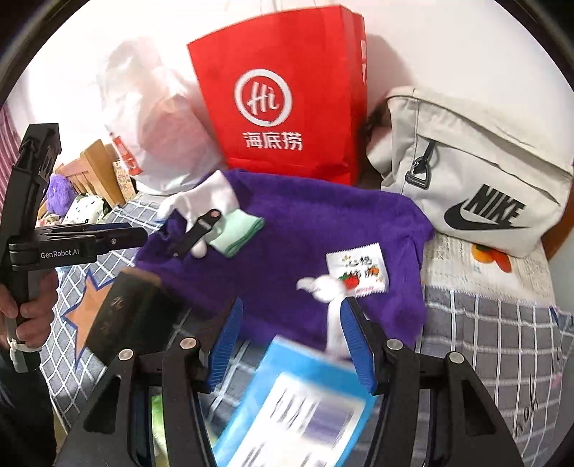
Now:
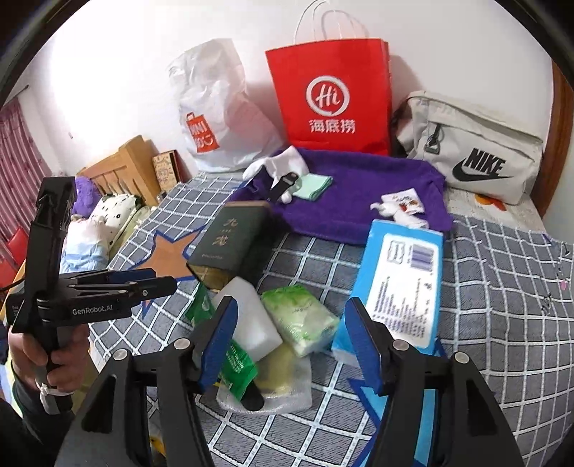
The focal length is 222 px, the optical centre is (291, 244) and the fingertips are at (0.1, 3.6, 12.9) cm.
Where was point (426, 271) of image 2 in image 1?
[325, 444]
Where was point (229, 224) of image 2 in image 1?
[114, 305]
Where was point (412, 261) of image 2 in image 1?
[307, 428]
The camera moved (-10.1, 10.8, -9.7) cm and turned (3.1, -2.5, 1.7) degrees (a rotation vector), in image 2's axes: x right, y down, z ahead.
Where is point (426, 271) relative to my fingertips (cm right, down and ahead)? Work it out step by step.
Match in image 1: (325, 444)
Lens distortion: too large to triangulate
Estimated depth ≈ 18.7 cm
Right of the camera ≈ 13.2 cm
Down from the camera ≈ 2.6 cm
Offset = (right, down, depth) − fingertips = (13.2, 2.6, 18.7) − (0.1, 3.6, 12.9) = (13.1, -1.0, 5.8) cm
Is that point where the fingertips would close? no
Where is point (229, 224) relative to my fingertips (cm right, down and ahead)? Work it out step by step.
Match in image 1: (114, 305)
Lens distortion: too large to triangulate
Estimated depth ≈ 28.1 cm
Right of the camera ≈ -8.2 cm
Down from the camera ≈ -2.6 cm
Offset = (right, down, depth) − fingertips = (-8.2, -2.6, 28.1) − (0.1, 3.6, 12.9) = (-8.3, -6.2, 15.2) cm
Is that point where the fingertips would close? no
